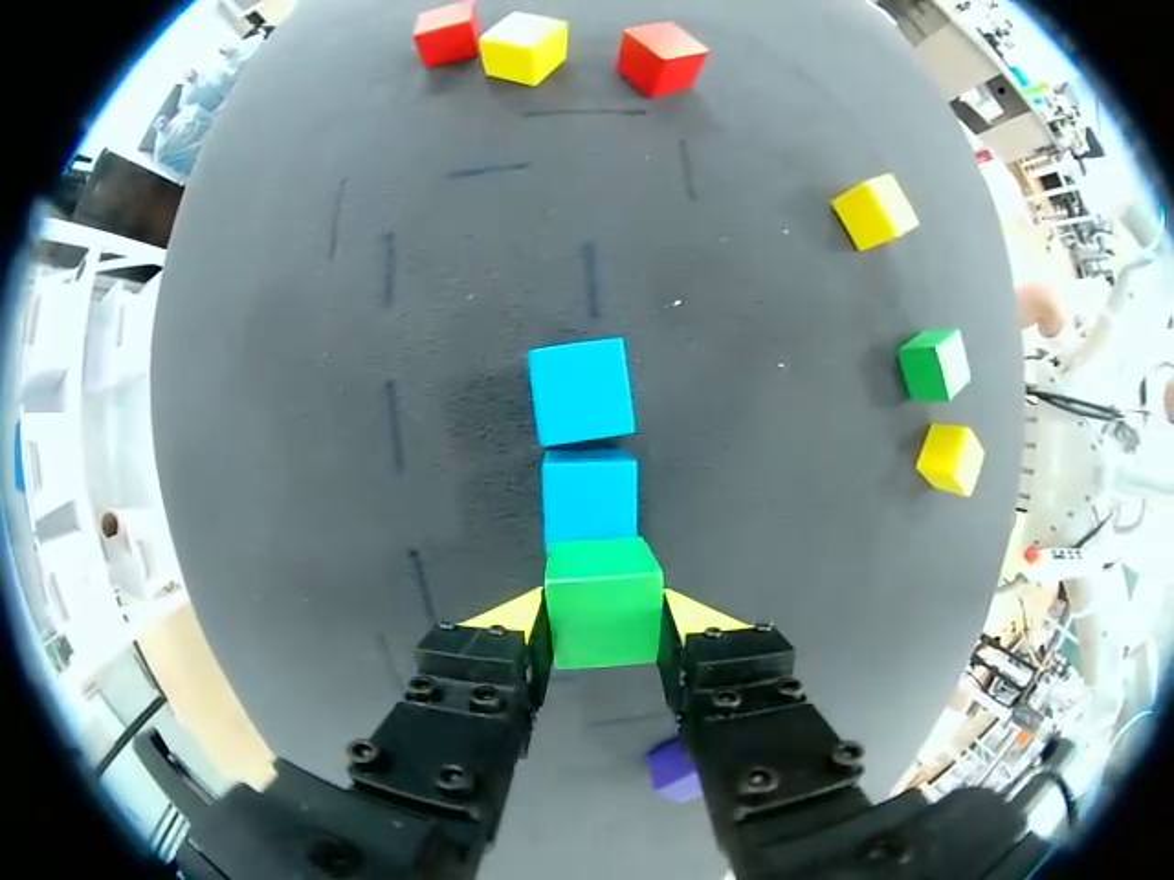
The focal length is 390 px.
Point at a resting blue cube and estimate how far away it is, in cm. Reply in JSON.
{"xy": [580, 385], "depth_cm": 11.5}
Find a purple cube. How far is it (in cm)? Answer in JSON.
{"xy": [670, 769], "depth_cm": 15.6}
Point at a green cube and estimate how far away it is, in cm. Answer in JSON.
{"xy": [606, 585], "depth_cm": 9.1}
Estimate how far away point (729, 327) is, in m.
0.15
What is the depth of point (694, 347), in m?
0.15
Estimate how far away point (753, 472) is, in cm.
15.6
